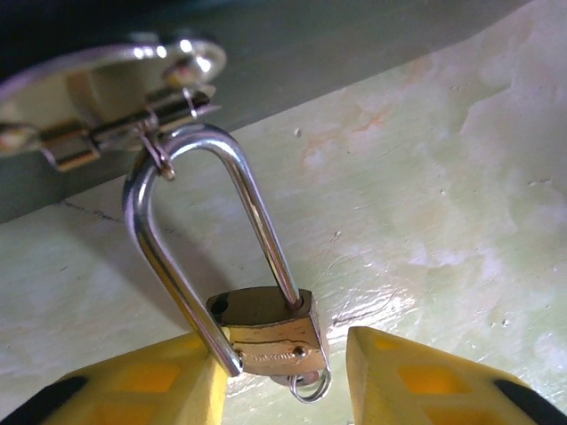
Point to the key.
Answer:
(299,379)

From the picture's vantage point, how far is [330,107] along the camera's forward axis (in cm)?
11.3

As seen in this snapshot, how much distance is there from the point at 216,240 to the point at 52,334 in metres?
0.054

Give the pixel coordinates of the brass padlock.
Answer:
(265, 335)

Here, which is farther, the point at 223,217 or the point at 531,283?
the point at 531,283

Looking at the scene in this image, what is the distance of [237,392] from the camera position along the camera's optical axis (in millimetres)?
113

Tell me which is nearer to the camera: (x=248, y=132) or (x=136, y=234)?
(x=136, y=234)

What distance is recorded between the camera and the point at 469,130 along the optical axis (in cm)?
12.4

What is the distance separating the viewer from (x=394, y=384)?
0.203ft

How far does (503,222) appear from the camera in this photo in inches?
5.10

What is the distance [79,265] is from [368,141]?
9.7 centimetres

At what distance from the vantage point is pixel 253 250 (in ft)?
0.366

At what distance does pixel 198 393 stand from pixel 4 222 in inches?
3.01

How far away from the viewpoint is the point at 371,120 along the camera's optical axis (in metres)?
0.117

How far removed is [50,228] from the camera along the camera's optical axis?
0.326ft

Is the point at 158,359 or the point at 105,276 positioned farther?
the point at 105,276

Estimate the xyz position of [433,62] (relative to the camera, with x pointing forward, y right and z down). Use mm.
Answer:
(120, 52, -52)

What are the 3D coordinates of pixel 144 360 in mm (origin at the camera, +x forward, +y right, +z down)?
(70, -28, 30)
